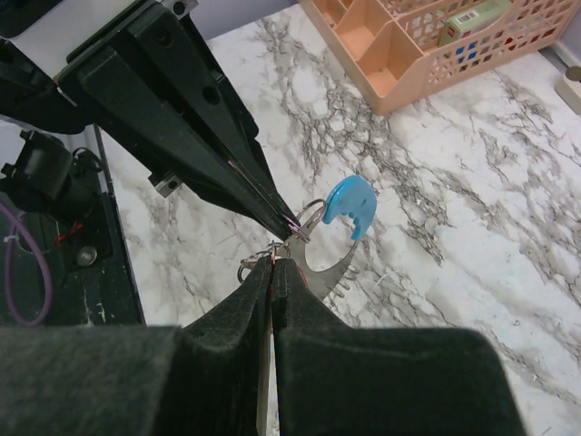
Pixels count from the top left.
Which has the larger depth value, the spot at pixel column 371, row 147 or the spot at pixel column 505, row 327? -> the spot at pixel column 371, row 147
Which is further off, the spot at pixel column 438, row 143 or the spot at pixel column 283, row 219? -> the spot at pixel column 438, row 143
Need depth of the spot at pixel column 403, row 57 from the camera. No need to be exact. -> 52cm
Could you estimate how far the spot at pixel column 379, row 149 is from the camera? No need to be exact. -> 53cm
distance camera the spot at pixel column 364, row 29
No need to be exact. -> 59cm
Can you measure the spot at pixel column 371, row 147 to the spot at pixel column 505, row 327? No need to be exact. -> 29cm
